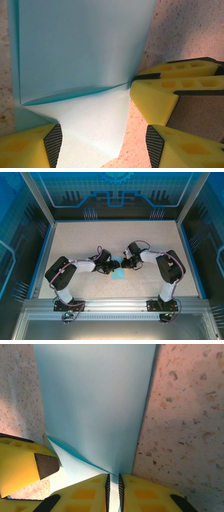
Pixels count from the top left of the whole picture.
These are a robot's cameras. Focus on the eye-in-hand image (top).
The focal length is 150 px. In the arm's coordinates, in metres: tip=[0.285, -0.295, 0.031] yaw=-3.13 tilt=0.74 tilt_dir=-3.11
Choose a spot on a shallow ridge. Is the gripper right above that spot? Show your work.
Shallow ridge: at (75, 93)
Where the gripper would land: (84, 114)
Error right in the image ≈ -0.006 m
Error up in the image ≈ 0.020 m
Image right, in the arm's axes = (cos(yaw), sin(yaw)) = (cos(-3.13), sin(-3.13)) = (-1.000, -0.012)
Image up, in the arm's axes = (-sin(yaw), cos(yaw)) = (0.012, -1.000)
Move = error right · image right + error up · image up = -0.006 · (-1.000, -0.012) + 0.020 · (0.012, -1.000) = (0.006, -0.020) m
Goal = tip + move = (0.285, -0.295) + (0.006, -0.020) = (0.291, -0.315) m
Length of the move = √(0.006² + (-0.020)²) = 0.021 m
Lined up (within 0.02 m)? 0.021 ≥ 0.02, so no
